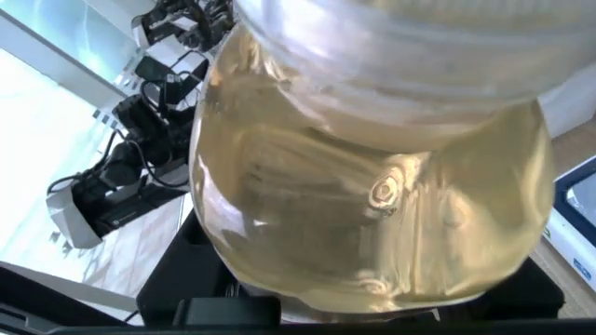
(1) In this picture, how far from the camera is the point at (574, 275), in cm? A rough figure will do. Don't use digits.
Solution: twenty-eight centimetres
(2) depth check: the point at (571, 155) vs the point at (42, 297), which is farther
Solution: the point at (42, 297)
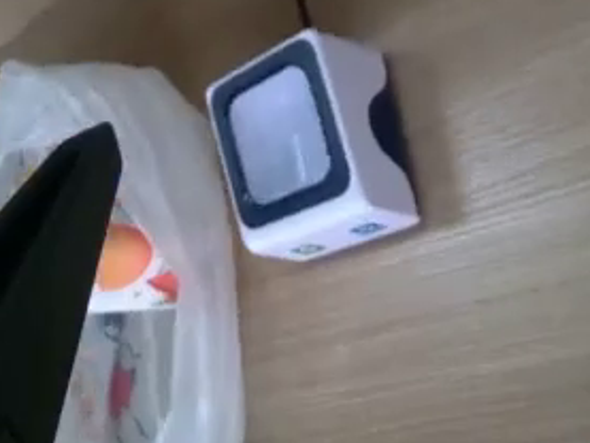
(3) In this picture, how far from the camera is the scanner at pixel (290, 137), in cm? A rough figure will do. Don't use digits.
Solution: thirty-seven centimetres
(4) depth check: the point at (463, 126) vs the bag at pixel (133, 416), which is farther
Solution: the bag at pixel (133, 416)
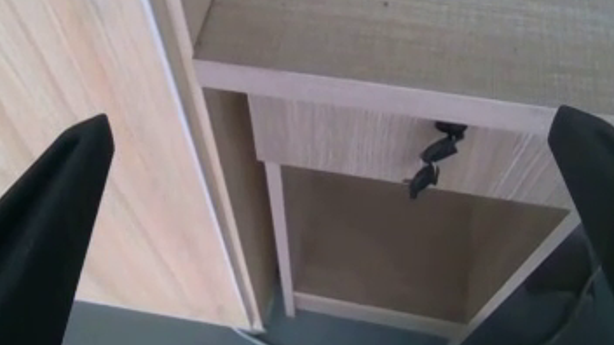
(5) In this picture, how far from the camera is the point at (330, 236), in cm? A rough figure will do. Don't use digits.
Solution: eighty-eight centimetres
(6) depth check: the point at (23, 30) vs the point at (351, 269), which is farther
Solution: the point at (351, 269)
